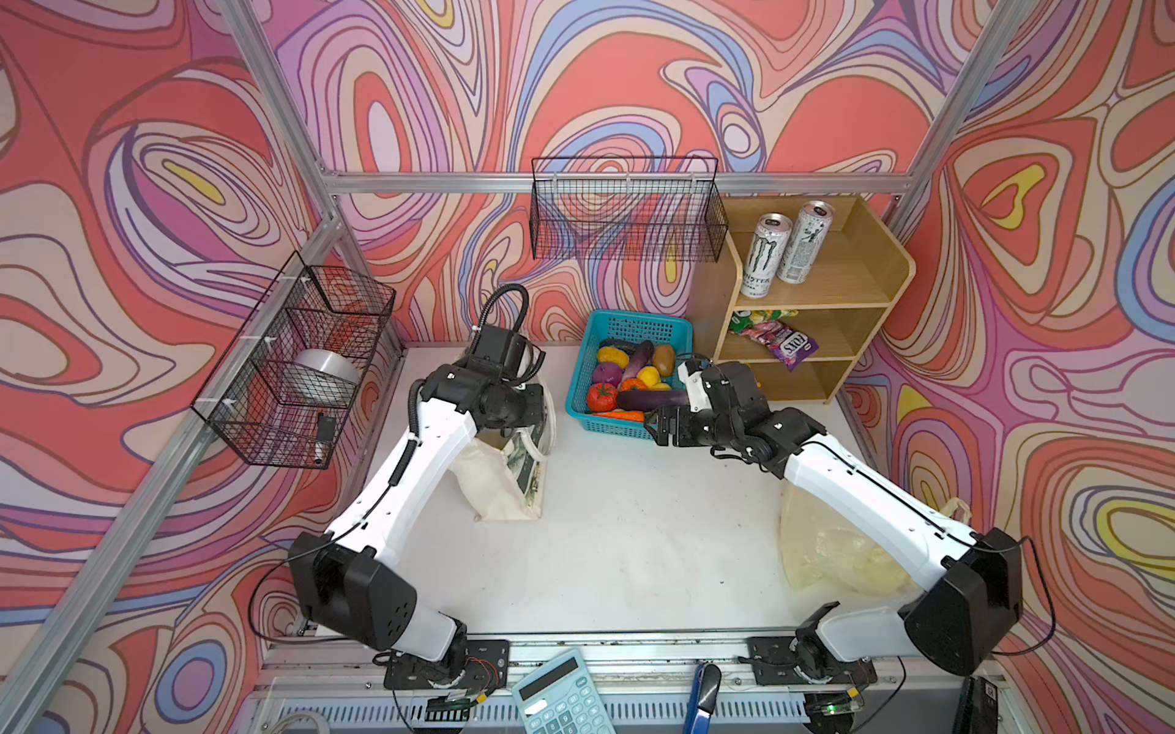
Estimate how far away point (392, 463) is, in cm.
46.8
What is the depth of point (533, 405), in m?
0.709
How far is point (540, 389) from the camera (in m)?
0.708
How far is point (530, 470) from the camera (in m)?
0.884
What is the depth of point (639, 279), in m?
1.149
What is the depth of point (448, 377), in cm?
54.4
